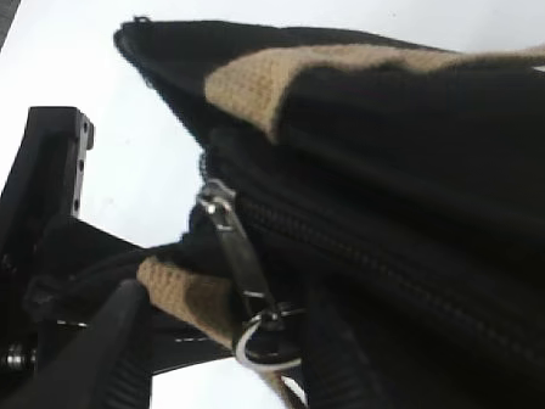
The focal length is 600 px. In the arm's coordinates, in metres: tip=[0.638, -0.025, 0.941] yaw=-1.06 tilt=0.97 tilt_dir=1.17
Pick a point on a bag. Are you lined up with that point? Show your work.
Bag: pixel (406, 296)
Going straight down, the gripper lands at: (241, 328)
Gap right in the picture ≈ 0.041 m
Gap up in the picture ≈ 0.002 m
Picture right, in the arm's axes = (cos(yaw), sin(yaw)) = (cos(-1.06), sin(-1.06)) = (0.489, -0.872)
Picture up, in the arm's axes = (-sin(yaw), cos(yaw)) = (0.872, 0.489)
Move = gap right · picture right + gap up · picture up = 0.041 · (0.489, -0.872) + 0.002 · (0.872, 0.489) = (0.022, -0.035) m
Goal = tip + move = (0.638, -0.025) + (0.022, -0.035) = (0.660, -0.060) m
Length of the move = √(0.022² + (-0.035)²) = 0.041 m
Lined up (within 0.02 m)? 0.041 ≥ 0.02, so no
